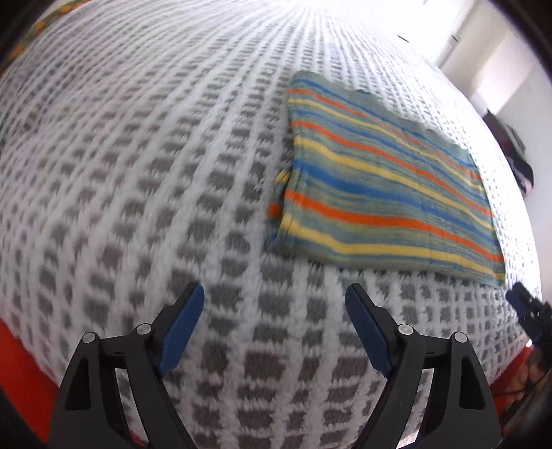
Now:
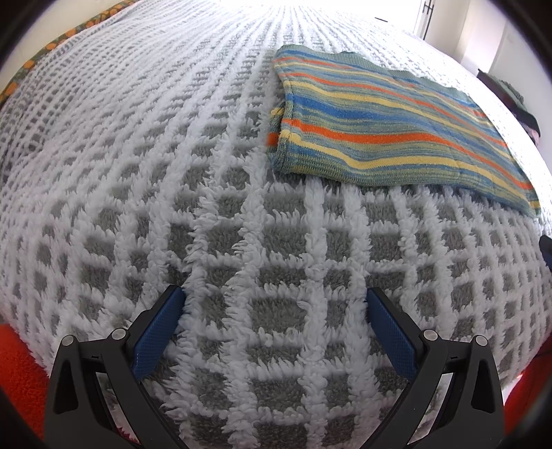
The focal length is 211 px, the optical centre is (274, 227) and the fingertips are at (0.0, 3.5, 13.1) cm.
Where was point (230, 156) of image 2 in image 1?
[234, 221]
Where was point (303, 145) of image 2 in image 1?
[300, 234]
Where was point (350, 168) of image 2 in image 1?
[334, 254]
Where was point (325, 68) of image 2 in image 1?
[338, 114]
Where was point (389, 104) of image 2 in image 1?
[388, 176]
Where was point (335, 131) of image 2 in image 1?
[331, 207]
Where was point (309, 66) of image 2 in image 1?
[323, 109]
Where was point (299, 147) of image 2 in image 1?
[296, 237]
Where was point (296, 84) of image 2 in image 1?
[307, 144]
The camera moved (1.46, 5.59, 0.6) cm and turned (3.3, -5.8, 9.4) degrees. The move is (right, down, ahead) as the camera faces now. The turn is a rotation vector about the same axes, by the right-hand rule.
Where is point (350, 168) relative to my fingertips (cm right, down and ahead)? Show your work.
Same point in image 1: (334, 254)
Lens distortion: small
With the camera's turn undone = (334, 254) rotated by (-3.3, 5.8, -9.4) degrees = (363, 255)
Disparity in y = 255 - 168 = 87 px
Pixels from centre = 255 - 227 = 28 px
Depth = (focal length * move down - pixels from centre * move ahead) / disparity = (211 * 5.59 - 28 * 0.6) / 87 = (1179.49 - 16.8) / 87 = 1162.69 / 87 = 13.4 cm
Right of the camera ≈ 5.2 cm
Down from the camera ≈ -4.0 cm
Offset = (right, down, depth) - fingertips = (5.2, -4.0, 13.4) - (0.0, 3.5, 13.1) = (5.2, -7.5, 0.3) cm
Between the fingers? no
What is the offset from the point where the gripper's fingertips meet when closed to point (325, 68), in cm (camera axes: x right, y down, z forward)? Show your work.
Same point in image 1: (338, 114)
Lens distortion: too large to triangulate
Depth by eye ≈ 20.5 cm
Right of the camera ≈ 6.5 cm
Down from the camera ≈ -20.0 cm
Offset = (right, down, depth) - fingertips = (6.5, -20.0, 20.5) - (0.0, 3.5, 13.1) = (6.5, -23.5, 7.4) cm
Between the fingers? no
